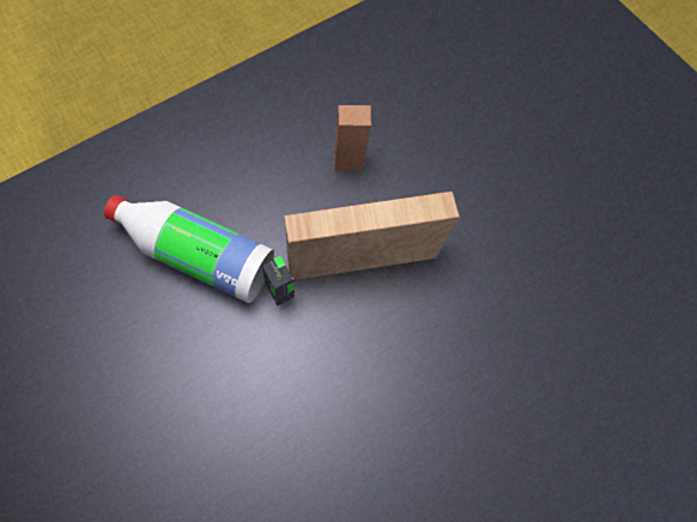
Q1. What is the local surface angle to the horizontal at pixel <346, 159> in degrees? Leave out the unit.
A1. 90

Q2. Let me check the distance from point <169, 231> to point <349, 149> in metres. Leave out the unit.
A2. 0.232

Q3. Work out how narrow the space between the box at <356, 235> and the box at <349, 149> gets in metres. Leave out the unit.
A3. 0.102

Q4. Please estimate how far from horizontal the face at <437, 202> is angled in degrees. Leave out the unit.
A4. 0

